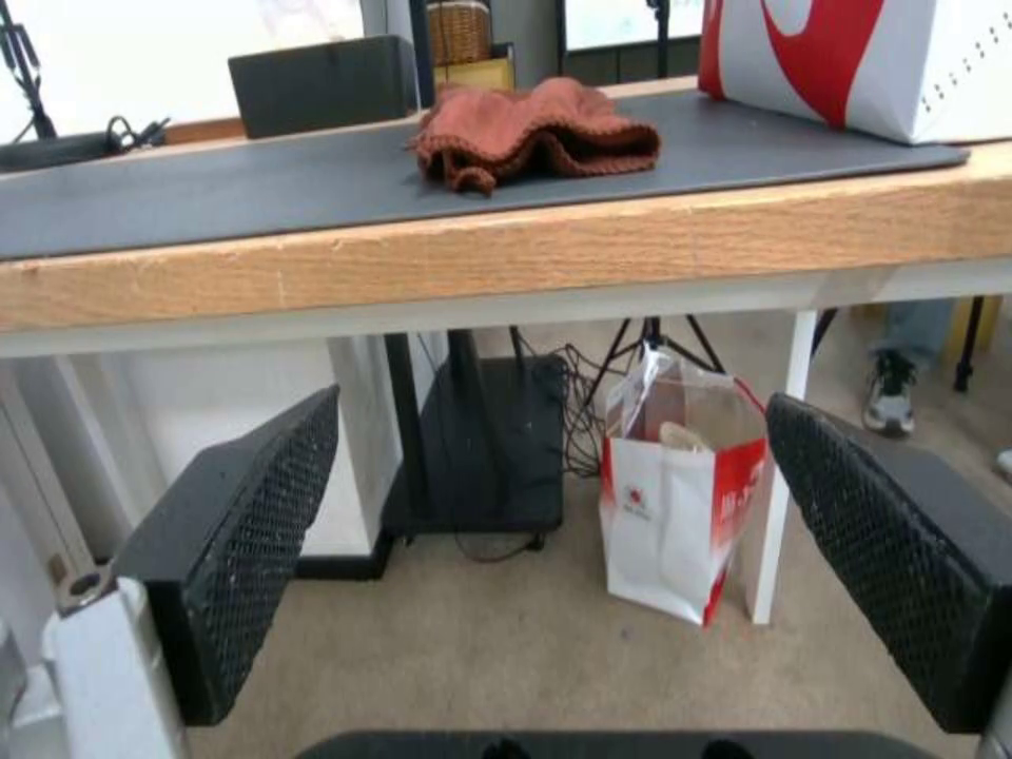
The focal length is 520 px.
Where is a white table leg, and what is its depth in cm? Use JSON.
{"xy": [764, 583], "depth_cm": 94.7}
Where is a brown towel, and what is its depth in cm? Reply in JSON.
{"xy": [480, 138], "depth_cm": 23.7}
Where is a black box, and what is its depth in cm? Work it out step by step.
Location: (349, 82)
Edge pixels: (237, 99), (415, 73)
Apparent size = √((415 − 237)² + (99 − 73)²) = 180 px
Real size ≈ 23.6 cm
Depth = focal length × real size ÷ apparent size = 520 × 23.6 ÷ 180 = 68.2 cm
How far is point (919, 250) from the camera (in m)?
0.180
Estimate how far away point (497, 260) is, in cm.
19.7
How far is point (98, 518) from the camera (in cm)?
110.4
